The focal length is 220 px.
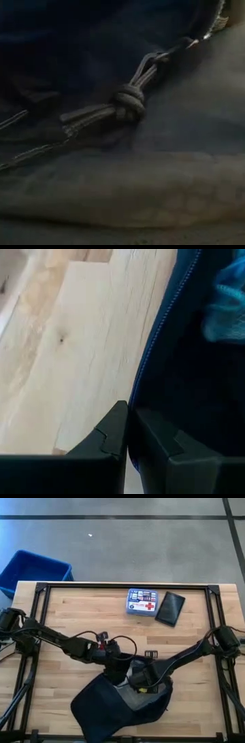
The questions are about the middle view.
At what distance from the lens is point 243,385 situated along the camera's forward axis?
0.161 meters

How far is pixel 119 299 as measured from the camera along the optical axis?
20.3cm

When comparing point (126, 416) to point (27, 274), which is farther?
point (27, 274)

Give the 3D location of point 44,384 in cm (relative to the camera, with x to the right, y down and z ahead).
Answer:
(-7.0, 1.2, 19.2)

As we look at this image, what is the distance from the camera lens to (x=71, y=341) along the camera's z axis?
0.200m

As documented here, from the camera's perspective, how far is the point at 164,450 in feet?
0.201

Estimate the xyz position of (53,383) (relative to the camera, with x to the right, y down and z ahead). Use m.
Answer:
(-0.061, 0.011, 0.191)

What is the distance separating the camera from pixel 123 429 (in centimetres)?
7.4

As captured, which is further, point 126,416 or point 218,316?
point 218,316

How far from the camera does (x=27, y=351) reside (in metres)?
0.206

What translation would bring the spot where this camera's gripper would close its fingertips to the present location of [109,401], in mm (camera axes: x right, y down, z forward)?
(-14, 4, 68)

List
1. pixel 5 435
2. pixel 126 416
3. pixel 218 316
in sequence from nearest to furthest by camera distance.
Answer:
pixel 126 416
pixel 218 316
pixel 5 435

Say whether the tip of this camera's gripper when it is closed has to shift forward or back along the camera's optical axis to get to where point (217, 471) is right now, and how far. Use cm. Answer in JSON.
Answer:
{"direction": "back", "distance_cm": 7.2}

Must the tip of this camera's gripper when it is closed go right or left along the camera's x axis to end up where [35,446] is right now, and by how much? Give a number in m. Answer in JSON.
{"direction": "left", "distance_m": 0.075}

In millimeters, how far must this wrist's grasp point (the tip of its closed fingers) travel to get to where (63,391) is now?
95

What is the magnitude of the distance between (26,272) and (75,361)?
125mm

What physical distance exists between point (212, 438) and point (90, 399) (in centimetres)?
9.5

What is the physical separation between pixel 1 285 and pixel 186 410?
9.14 inches

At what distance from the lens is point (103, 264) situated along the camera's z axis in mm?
218

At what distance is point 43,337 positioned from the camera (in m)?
0.207

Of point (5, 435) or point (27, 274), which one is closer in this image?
point (5, 435)

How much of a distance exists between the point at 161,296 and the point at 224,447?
13.1 cm

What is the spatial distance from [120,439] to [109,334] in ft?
0.457

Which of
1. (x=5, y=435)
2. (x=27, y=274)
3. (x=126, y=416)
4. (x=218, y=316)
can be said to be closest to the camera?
(x=126, y=416)

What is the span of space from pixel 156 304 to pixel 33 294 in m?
0.129

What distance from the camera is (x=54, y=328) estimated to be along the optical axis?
207 mm

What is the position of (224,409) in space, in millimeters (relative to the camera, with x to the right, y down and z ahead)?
(71, 27, 159)
